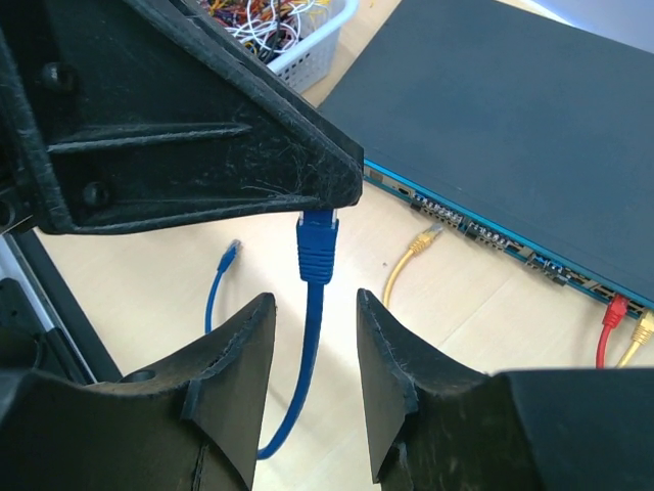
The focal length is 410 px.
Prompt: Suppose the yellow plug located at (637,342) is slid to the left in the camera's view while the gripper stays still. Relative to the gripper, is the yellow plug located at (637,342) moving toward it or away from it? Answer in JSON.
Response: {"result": "toward it"}

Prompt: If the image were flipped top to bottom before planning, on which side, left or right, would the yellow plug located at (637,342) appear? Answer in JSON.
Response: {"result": "right"}

